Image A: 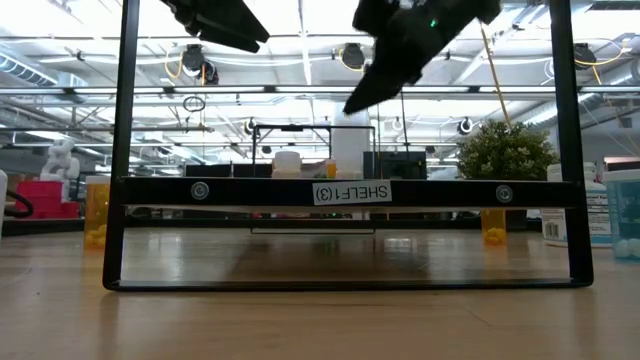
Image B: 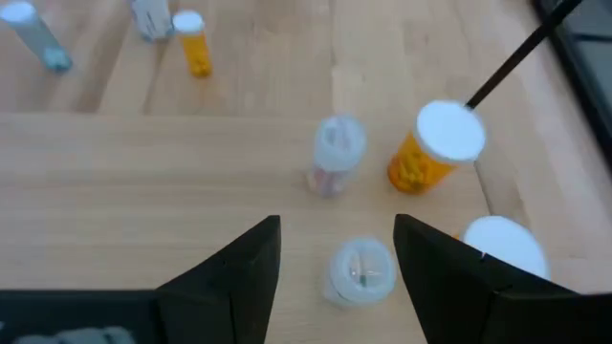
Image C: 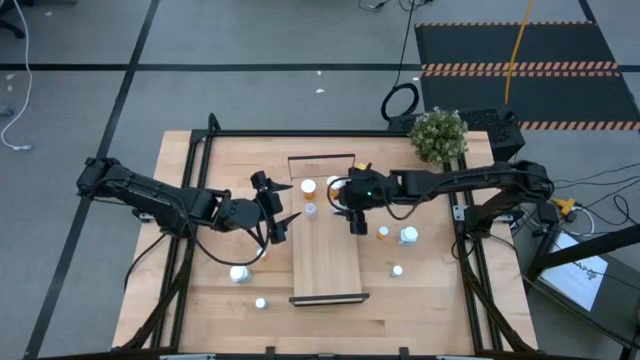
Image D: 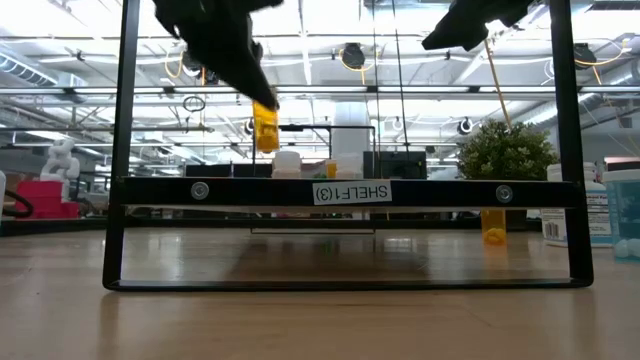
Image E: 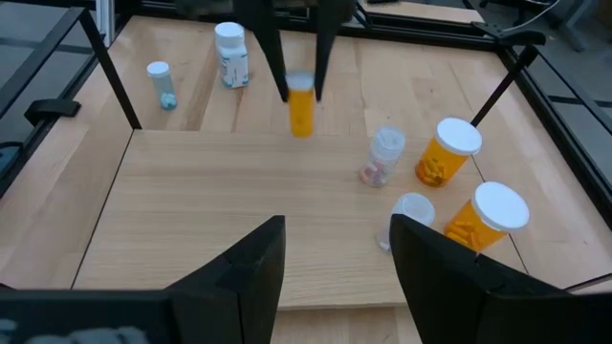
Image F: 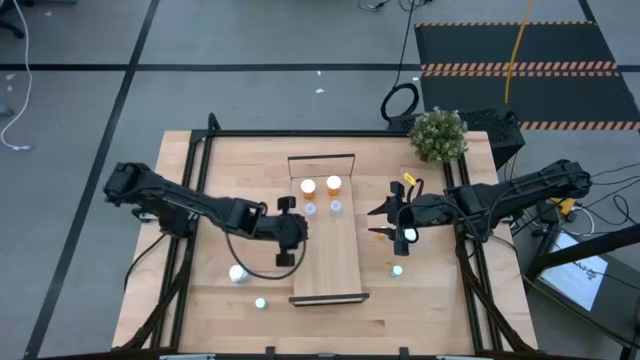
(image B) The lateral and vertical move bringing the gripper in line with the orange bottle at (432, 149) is seven centimetres right and zero centimetres up.
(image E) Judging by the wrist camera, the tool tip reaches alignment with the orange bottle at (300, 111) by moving up.
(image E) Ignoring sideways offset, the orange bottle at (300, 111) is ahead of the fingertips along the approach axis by eighteen centimetres.
